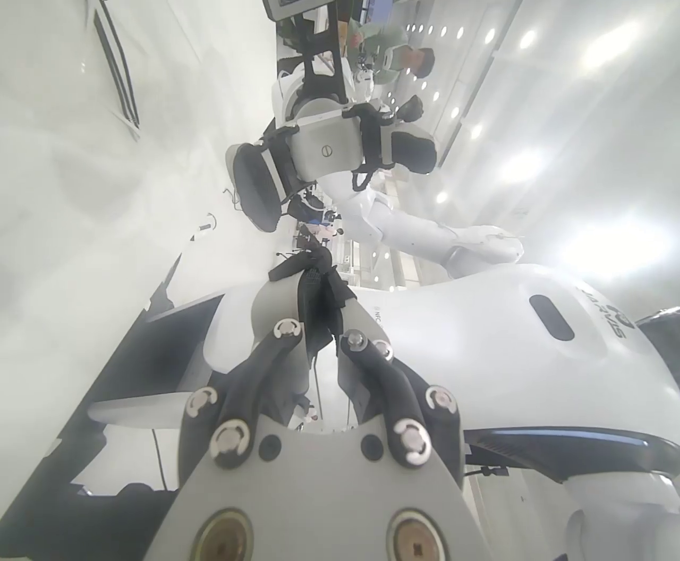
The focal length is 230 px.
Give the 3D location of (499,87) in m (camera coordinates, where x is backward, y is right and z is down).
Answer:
(-4.399, 3.201, -3.540)

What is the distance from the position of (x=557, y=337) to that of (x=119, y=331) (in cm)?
47.5

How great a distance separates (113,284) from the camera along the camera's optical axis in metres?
0.192

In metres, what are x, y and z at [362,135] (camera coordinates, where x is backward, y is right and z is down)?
(-0.175, 0.026, -0.106)

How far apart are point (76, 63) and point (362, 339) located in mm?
231

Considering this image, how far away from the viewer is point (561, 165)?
12.192 ft

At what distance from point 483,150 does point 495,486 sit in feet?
18.248

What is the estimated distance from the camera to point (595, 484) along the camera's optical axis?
0.903 ft

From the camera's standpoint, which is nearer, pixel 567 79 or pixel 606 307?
pixel 606 307

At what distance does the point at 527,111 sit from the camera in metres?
4.040

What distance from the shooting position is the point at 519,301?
336 mm

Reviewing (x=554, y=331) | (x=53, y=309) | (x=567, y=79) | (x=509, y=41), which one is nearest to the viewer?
(x=53, y=309)

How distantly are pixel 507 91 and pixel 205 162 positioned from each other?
6181mm

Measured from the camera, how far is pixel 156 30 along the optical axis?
198mm

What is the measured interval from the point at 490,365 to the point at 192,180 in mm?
426

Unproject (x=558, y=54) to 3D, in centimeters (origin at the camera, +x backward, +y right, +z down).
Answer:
(-363.4, 354.4, -343.2)

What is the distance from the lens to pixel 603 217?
3.353m

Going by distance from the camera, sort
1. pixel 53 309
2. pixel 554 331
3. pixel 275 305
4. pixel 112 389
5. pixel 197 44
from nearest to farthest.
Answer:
pixel 275 305, pixel 53 309, pixel 197 44, pixel 554 331, pixel 112 389

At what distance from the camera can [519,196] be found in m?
4.250

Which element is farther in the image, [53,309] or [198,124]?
[198,124]

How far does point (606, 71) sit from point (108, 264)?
5720 millimetres

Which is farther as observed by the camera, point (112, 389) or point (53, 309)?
point (112, 389)

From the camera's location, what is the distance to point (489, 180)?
4683 mm
